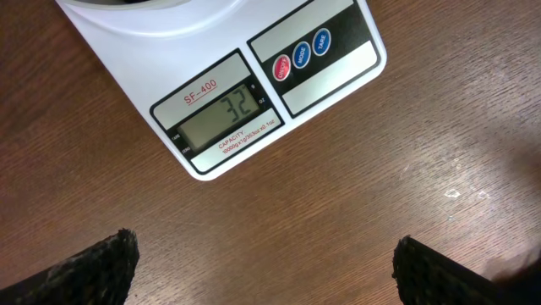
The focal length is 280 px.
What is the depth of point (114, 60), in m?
0.160
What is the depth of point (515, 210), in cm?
22.6
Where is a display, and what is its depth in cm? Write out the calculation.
Pixel: (235, 107)
Endpoints: (186, 140), (252, 96)
Size in pixels = √((252 - 186)² + (140 - 96)²) = 79 px
Actual size ≈ 5.2 cm
Depth = focal length × actual size / size in pixels = 280 × 5.2 / 79 = 18.4 cm
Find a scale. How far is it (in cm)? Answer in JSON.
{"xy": [228, 68], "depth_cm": 16.8}
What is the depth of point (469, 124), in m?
0.206
